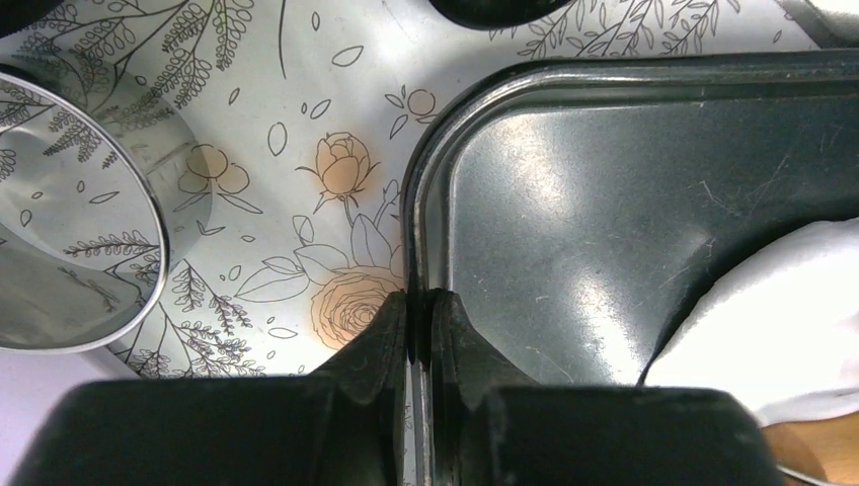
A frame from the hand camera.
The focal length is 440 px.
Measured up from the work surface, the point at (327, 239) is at 0.0 cm.
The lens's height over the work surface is 12.8 cm.
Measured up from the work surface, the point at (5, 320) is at 1.5 cm.
